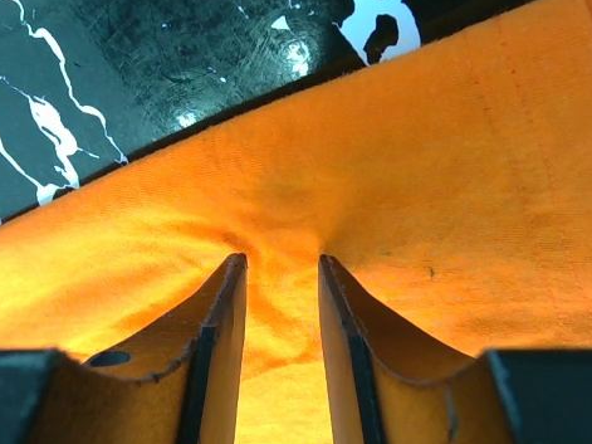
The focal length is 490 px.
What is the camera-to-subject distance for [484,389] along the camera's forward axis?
0.036 metres

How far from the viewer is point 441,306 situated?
0.512 ft

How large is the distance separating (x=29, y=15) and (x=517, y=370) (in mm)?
144

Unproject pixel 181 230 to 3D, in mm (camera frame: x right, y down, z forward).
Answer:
(-38, 3, 162)

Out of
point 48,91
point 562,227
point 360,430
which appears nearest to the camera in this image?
point 360,430

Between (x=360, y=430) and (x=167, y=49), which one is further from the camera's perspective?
(x=167, y=49)

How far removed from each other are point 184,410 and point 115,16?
10.0cm

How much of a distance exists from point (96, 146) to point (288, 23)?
7.7 cm

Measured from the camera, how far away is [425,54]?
0.346 ft

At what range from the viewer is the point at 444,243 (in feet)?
0.452

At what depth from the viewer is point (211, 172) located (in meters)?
0.142

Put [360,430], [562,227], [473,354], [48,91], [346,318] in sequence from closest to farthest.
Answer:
[360,430], [346,318], [562,227], [48,91], [473,354]

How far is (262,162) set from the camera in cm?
13.5

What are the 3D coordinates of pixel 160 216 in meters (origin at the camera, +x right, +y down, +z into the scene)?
(-0.044, -0.002, 0.159)

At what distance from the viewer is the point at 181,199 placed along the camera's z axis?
0.498 feet

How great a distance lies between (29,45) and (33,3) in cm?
1.4

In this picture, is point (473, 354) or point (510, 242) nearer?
point (510, 242)

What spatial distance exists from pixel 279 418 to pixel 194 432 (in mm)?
167

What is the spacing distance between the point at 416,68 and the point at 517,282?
70 millimetres

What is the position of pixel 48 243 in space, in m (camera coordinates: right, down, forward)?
(-0.094, 0.008, 0.184)

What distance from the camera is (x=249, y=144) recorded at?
132 millimetres

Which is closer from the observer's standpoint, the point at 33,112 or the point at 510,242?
the point at 510,242

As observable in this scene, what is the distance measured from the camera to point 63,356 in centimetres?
3.8
